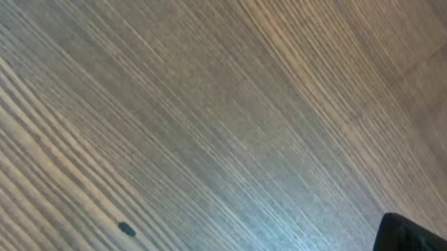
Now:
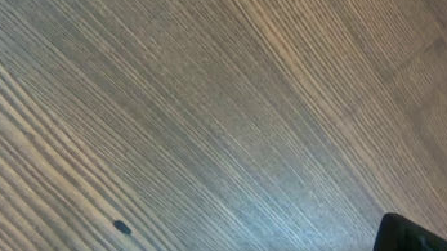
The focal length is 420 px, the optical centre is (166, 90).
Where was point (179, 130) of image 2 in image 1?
[185, 133]
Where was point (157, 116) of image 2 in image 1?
[163, 118]
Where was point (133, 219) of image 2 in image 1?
[137, 221]
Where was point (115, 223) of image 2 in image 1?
[119, 225]
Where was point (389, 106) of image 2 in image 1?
[395, 111]
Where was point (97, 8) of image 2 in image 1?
[104, 10]
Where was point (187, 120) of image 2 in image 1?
[193, 123]
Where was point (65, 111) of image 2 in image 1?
[71, 112]
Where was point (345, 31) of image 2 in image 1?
[352, 36]
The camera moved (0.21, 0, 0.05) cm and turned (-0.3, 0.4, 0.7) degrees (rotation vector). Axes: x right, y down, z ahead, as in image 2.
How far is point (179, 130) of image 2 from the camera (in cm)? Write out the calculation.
Same point in image 1: (185, 133)
Lens distortion: small
Corrected for the turn = (185, 133) rotated by (0.3, -0.4, -0.7) degrees = (183, 131)
Shift in x = 183 - 179 = 4 px, too small to triangulate
Depth ≈ 25.5 cm
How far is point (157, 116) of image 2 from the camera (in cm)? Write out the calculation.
Same point in image 1: (163, 118)
Lens distortion: small
Corrected for the turn = (163, 118) rotated by (0.3, -0.4, -0.7) degrees = (160, 116)
Shift in x = 160 - 157 = 3 px, too small to triangulate
Depth ≈ 25.1 cm
